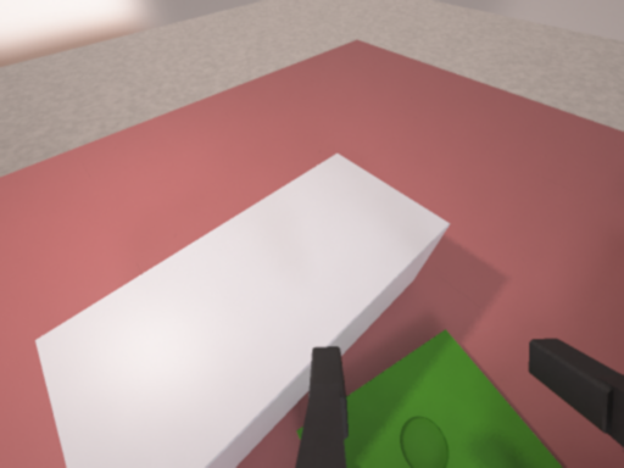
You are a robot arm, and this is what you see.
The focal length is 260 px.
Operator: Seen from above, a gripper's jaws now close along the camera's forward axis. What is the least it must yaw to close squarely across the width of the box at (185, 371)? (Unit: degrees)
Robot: 42°
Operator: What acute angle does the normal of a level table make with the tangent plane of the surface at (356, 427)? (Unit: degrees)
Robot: 90°
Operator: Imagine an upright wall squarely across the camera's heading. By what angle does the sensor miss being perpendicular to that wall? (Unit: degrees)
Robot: 36°
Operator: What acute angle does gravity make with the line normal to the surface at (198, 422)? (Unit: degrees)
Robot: 0°
